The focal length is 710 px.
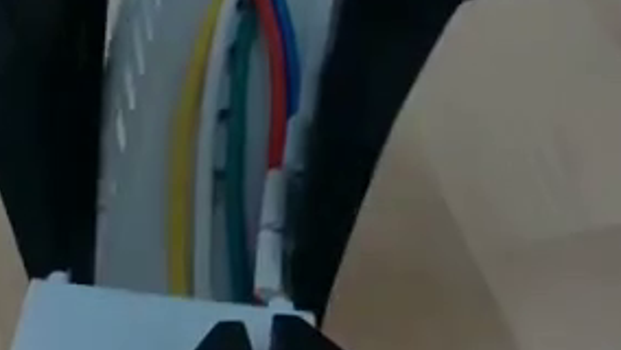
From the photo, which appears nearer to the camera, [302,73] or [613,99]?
[302,73]

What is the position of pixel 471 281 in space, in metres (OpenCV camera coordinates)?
(0.038, 0.026, 0.182)

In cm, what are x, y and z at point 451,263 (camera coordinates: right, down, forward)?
(3.4, 2.2, 18.4)

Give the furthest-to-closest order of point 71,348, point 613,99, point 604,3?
point 604,3 > point 613,99 > point 71,348

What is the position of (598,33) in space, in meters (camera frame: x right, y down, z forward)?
(0.088, -0.043, 0.243)

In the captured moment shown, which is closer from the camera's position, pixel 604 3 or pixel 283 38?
pixel 283 38

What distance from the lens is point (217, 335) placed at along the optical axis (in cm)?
9.4

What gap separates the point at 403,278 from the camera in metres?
0.18

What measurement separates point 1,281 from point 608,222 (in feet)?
0.51

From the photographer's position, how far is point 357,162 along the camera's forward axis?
0.12 metres

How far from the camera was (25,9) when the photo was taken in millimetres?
118

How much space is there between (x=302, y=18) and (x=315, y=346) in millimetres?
86

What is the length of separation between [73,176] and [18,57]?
26 mm

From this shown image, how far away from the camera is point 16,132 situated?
0.12m

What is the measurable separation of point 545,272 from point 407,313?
3.8 cm

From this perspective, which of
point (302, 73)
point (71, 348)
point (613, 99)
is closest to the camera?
point (71, 348)

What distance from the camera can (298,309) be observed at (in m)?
0.12

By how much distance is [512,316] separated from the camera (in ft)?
0.58

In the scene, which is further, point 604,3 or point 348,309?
point 604,3

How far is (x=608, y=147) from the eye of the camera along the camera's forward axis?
214 millimetres

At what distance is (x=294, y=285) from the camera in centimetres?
12.4

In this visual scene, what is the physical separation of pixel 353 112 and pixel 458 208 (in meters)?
0.09

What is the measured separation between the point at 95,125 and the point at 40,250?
33 mm
